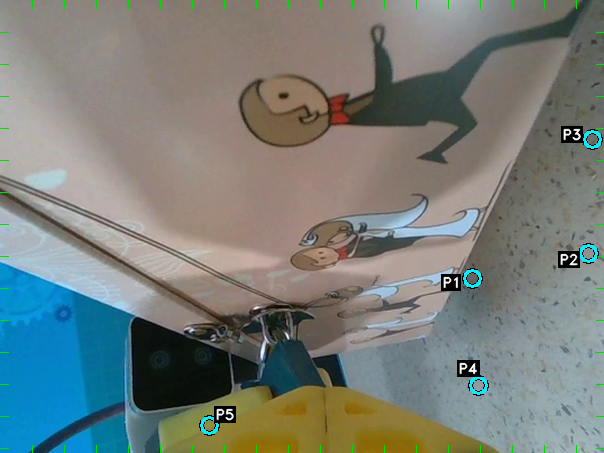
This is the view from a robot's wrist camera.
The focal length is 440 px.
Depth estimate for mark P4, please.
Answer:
229mm.
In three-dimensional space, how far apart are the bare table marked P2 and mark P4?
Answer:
121mm.
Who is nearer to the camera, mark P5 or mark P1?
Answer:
Mark P5.
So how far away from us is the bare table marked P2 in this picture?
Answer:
136mm.
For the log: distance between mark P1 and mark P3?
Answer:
102mm.
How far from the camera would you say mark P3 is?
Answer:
125mm.
